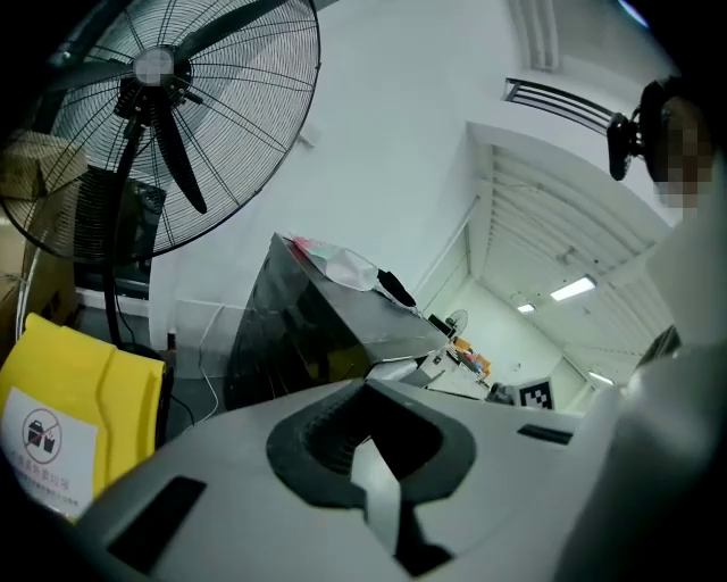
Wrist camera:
Could you figure out which of the spot at (386,215) and the spot at (219,319) is farther away?
Answer: The spot at (386,215)
How far apart are the spot at (426,221) and the spot at (251,280) in real space, point to point? Write numbers in words.
Answer: One thousand four hundred seventy-nine millimetres
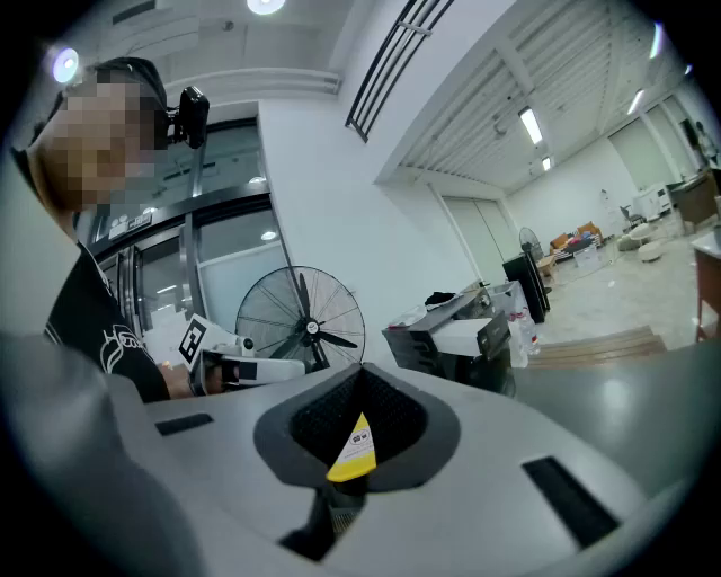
Could you figure out which of the spot at (496,219) and the spot at (361,227) is farther away?
Answer: The spot at (496,219)
How far apart are the spot at (427,348) and the spot at (361,227) in real space, point to point? Write numbers in words.
Answer: One thousand three hundred thirty-four millimetres
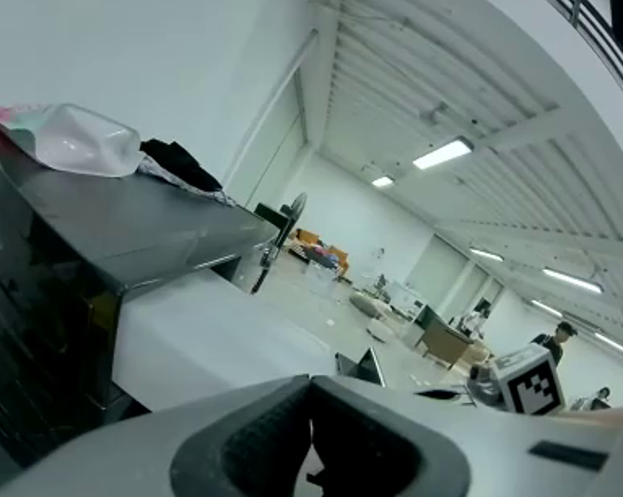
Could you figure out which of the spot at (168,51) and the spot at (283,307) is farther away?
Answer: The spot at (283,307)
How far apart are the spot at (176,185) and the spot at (283,307) in real space, point to point? Write numbers in words.
Answer: Two thousand eight hundred twenty-two millimetres
